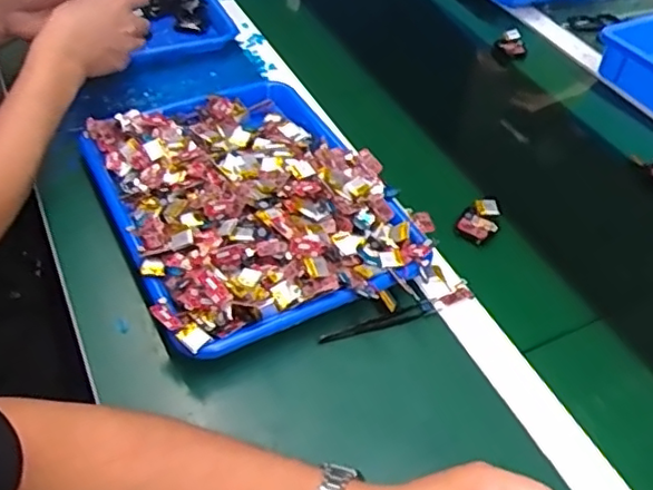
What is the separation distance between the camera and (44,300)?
30.36 inches

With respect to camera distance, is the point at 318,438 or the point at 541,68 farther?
the point at 541,68

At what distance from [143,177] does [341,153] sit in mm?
199

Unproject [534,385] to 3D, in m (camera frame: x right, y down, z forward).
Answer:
(0.176, 0.119, 0.562)

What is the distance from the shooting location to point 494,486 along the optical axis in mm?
416

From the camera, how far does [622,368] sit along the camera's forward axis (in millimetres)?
574

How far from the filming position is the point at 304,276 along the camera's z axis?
554 mm

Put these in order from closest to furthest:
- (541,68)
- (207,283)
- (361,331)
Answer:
(207,283) < (361,331) < (541,68)

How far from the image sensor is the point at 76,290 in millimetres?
554

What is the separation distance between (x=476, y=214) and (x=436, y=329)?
15.1cm

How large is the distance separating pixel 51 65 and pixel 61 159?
0.102 meters

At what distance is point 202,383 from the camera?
1.823 ft

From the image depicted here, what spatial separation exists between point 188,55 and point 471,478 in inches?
24.80

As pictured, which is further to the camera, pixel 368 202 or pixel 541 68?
pixel 541 68

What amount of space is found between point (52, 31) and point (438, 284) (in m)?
0.444

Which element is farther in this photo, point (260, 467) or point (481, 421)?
point (481, 421)

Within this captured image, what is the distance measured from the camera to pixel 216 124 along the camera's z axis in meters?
0.695

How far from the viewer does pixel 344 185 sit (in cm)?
63.8

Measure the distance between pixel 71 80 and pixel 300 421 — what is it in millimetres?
390

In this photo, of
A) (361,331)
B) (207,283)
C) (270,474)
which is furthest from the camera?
(361,331)

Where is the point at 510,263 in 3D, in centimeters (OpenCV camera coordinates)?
(17.7, 1.8, 63.8)

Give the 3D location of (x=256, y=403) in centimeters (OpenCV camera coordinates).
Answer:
(-5.9, 13.5, 56.4)

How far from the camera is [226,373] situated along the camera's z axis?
1.823 ft
